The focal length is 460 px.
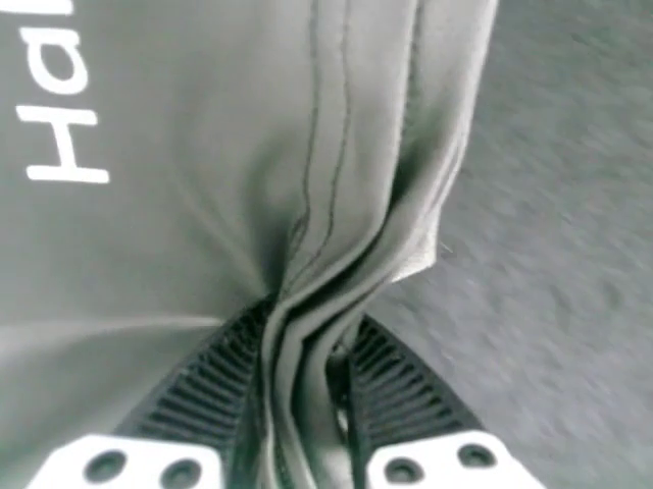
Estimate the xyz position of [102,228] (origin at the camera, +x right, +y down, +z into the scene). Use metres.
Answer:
(-0.062, -0.003, 0.132)

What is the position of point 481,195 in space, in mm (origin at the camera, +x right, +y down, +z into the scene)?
(45, -12, 129)

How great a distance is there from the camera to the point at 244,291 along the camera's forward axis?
0.136 metres

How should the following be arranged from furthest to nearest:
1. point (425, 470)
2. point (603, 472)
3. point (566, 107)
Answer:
point (603, 472) → point (566, 107) → point (425, 470)

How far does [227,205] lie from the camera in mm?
133

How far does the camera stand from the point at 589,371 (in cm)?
14.3

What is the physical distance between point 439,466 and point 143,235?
9.8 cm

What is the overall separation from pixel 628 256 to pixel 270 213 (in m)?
0.102

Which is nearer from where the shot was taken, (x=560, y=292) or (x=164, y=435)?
(x=164, y=435)

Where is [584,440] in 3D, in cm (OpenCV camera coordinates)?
(8.5, 6.6, 15.1)

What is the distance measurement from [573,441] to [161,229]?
146 mm

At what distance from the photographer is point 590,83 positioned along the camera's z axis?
11.9 cm

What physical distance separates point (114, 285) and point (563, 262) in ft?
0.424

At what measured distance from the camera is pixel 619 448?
0.151 metres

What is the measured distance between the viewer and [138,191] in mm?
131

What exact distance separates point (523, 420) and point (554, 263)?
5.4 centimetres

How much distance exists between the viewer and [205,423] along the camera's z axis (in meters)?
0.086

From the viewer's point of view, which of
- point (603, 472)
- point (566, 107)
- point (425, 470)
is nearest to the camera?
point (425, 470)

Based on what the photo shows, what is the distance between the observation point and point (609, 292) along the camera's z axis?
135 mm

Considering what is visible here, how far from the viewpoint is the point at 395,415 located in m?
0.088

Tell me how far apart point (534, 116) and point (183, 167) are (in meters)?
0.096

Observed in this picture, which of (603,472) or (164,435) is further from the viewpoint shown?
(603,472)
